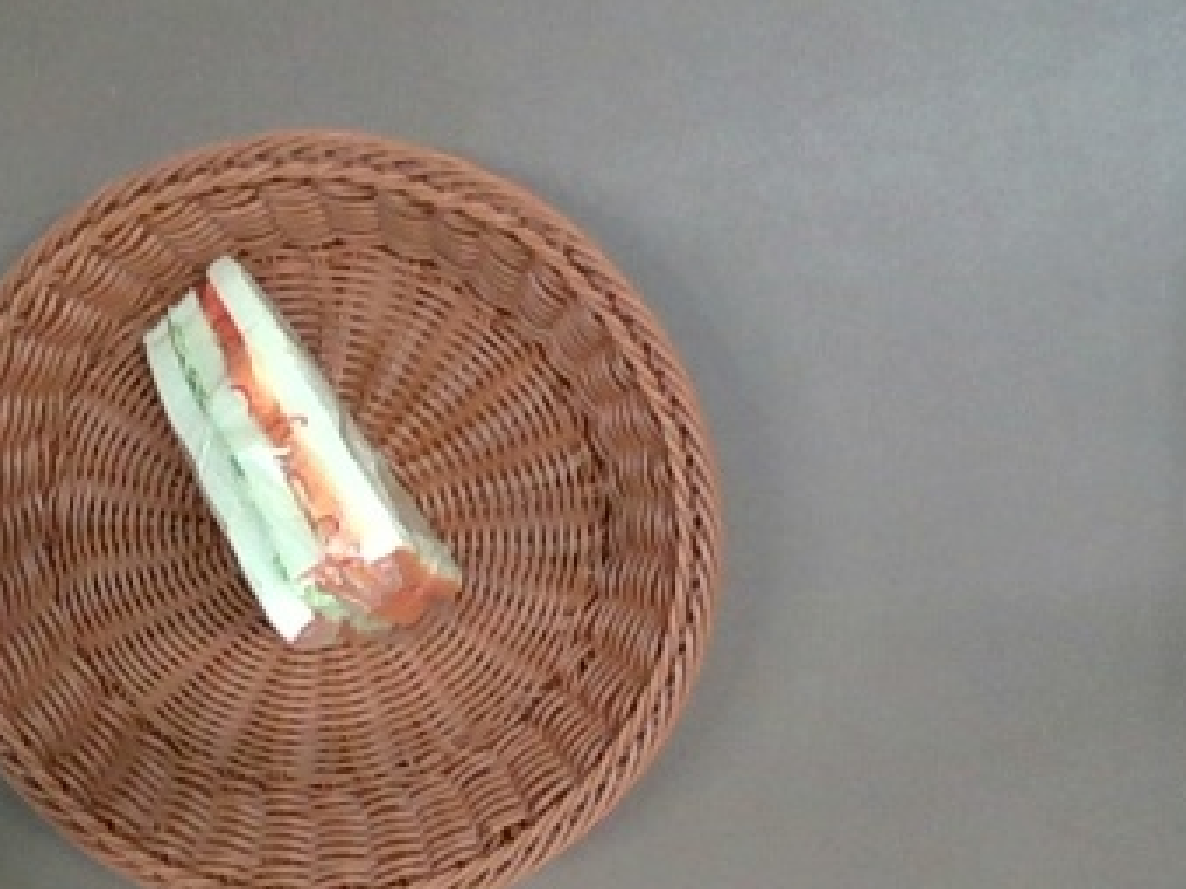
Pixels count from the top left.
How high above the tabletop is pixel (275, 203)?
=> 1.6 in
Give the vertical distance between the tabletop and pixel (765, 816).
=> 0.0 in
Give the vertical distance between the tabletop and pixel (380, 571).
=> 5.0 in
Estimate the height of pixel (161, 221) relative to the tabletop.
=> 1.9 in
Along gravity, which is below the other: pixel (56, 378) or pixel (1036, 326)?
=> pixel (1036, 326)
